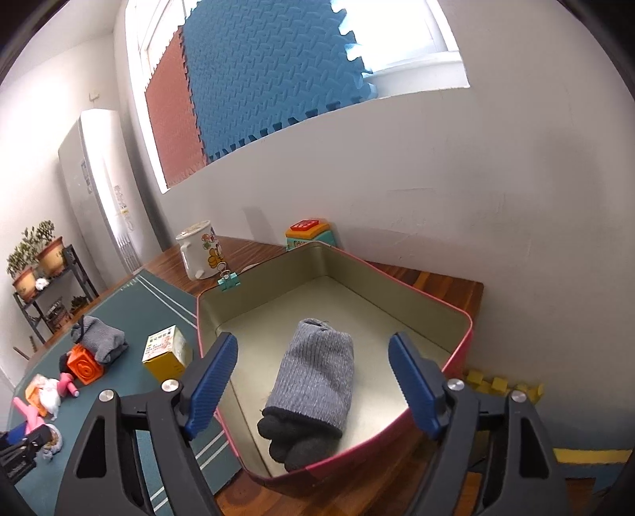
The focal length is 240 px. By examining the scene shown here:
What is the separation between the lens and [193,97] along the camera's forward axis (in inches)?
20.45

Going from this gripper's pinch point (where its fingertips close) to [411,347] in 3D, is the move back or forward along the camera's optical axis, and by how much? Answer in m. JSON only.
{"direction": "back", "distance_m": 0.036}

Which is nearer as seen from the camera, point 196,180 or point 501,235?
point 501,235

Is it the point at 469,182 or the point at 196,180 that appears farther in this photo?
the point at 196,180

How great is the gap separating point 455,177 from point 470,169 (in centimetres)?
1.9

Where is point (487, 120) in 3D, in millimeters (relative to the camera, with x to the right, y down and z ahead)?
(164, -139, 149)

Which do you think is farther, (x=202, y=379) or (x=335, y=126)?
(x=335, y=126)

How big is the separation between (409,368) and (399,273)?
9.41 inches

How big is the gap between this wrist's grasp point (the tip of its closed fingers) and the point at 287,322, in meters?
0.155

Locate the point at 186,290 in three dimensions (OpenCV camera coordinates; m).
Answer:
(-0.254, 0.041, 0.446)

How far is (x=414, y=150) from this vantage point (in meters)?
0.225

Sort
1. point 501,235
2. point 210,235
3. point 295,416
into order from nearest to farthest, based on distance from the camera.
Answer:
point 295,416, point 501,235, point 210,235

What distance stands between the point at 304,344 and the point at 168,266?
622mm

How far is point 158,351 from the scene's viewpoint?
0.215 m

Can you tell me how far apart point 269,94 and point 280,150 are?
127mm

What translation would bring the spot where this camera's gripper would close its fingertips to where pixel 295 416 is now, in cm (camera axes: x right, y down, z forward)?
(-1.1, 5.2, -0.1)

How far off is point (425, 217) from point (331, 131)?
0.163 metres

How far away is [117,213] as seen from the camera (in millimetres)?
1054

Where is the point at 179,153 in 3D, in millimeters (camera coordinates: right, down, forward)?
(-490, -435, 735)

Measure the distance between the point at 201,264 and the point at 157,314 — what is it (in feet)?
0.440

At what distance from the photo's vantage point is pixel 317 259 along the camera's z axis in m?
0.333

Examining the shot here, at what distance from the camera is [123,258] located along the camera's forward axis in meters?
1.107

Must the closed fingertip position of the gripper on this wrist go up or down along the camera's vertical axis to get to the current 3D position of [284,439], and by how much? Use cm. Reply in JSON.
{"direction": "down", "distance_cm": 6.9}

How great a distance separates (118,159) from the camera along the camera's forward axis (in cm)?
102.4

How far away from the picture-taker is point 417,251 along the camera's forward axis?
291 millimetres

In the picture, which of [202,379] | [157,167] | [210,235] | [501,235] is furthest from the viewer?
[157,167]

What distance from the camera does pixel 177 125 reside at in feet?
2.166
